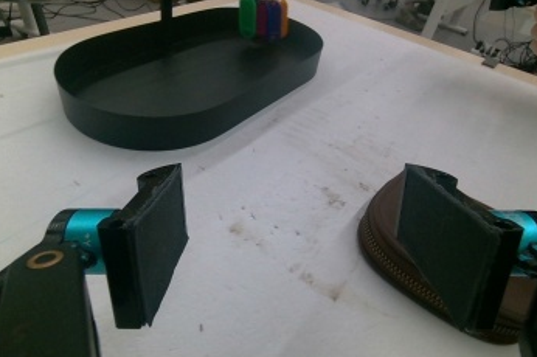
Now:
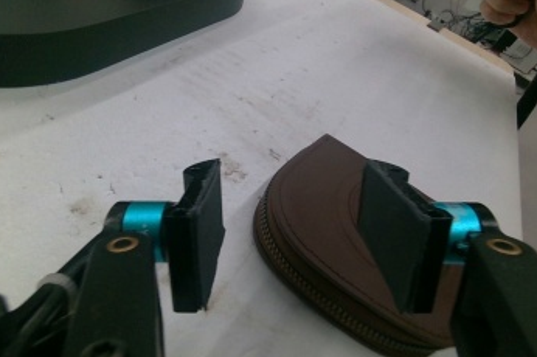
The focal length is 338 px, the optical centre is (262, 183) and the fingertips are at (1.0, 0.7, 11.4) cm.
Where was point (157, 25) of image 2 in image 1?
[262, 95]
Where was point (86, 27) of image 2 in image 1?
[221, 104]
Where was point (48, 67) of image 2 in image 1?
[197, 133]
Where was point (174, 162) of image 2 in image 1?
[291, 195]
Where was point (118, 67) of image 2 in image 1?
[238, 128]
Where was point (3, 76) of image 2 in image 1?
[170, 142]
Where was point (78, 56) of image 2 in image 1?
[214, 124]
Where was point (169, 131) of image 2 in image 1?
[283, 173]
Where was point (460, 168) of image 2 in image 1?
[530, 190]
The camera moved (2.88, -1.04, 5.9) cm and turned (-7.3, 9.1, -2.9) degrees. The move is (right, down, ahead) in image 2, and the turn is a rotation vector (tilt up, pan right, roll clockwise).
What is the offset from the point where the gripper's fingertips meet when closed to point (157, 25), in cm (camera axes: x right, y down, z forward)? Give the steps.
Match in image 1: (262, 95)
Lens distortion: small
Without the rotation = (262, 95) rotated by (7.3, -9.1, 2.9) degrees = (213, 44)
Disparity in x = 213 - 157 = 56 px
Pixels from centre = 213 - 262 = -49 px
Depth = (focal length * move right - pixels from centre * move ahead) / disparity = (338 * 2.88 - (-49) * 5.9) / 56 = (973.44 - (-289.1)) / 56 = 1262.54 / 56 = 22.5 cm
Right of the camera = (x - centre x) * depth / focal length = (157 - 262) * 22.5 / 338 = -7.0 cm
Down from the camera = (y - centre y) * depth / focal length = (25 - 183) * 22.5 / 338 = -10.5 cm
Offset = (right, down, depth) - fingertips = (-7.0, -10.5, 22.5) - (1.0, 0.7, 11.4) = (-8.0, -11.2, 11.1) cm
Would closing now pinch that exact spot? no
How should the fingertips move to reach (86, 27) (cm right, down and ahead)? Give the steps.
Match in image 1: (221, 104)
Lens distortion: small
Without the rotation = (221, 104) rotated by (7.3, -9.1, 2.9) degrees = (168, 50)
Disparity in x = 168 - 86 = 82 px
Pixels from centre = 168 - 262 = -94 px
Depth = (focal length * move right - pixels from centre * move ahead) / disparity = (338 * 2.88 - (-94) * 5.9) / 82 = (973.44 - (-554.6)) / 82 = 1528.04 / 82 = 18.6 cm
Right of the camera ≈ -9.8 cm
Down from the camera ≈ -8.7 cm
Offset = (right, down, depth) - fingertips = (-9.8, -8.7, 18.6) - (1.0, 0.7, 11.4) = (-10.8, -9.4, 7.2) cm
Would closing now pinch that exact spot? no
